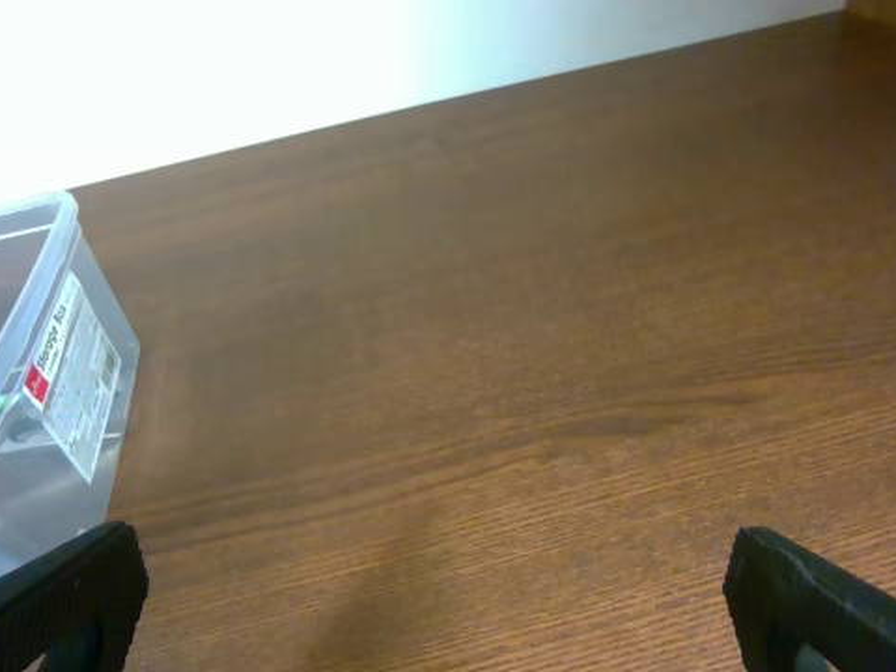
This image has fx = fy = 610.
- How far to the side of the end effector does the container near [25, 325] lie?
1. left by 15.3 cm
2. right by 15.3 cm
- 1
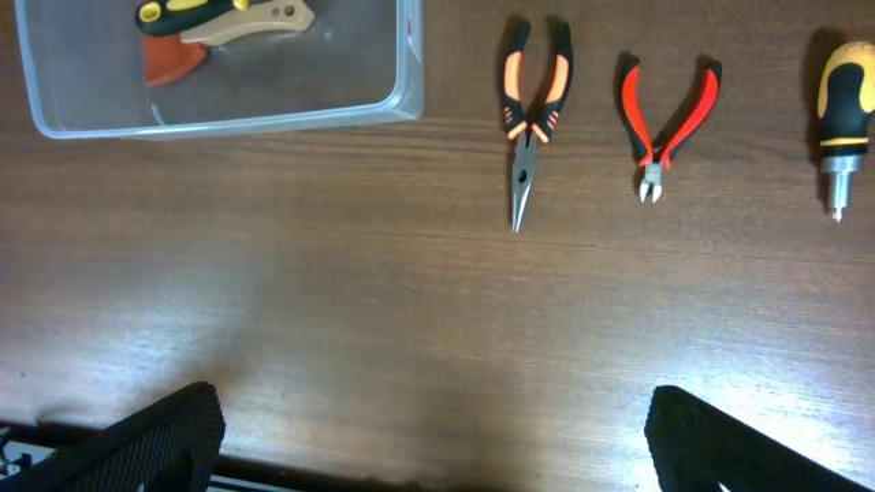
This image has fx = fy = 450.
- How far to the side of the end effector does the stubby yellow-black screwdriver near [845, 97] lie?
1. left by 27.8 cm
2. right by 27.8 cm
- 2
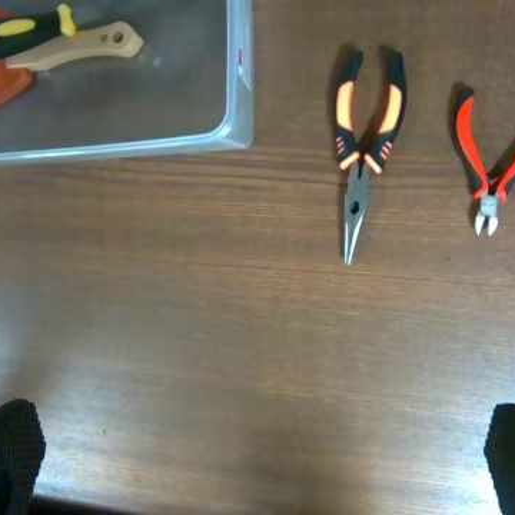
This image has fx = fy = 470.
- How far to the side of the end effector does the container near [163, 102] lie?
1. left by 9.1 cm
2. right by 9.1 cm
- 1
